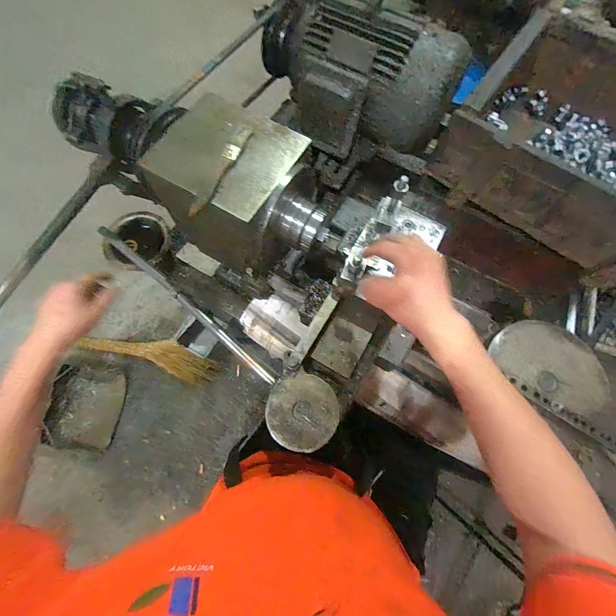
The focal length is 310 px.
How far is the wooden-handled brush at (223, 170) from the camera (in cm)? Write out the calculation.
Edge pixels: (246, 127), (194, 217)
True size parallel to the image plane ≈ 13.2 cm
Size in the image = √((246 - 194)² + (217 - 127)²) = 104 px
Distance = focal length · true size / size in the image = 310 · 13.2 / 104 = 39.3 cm
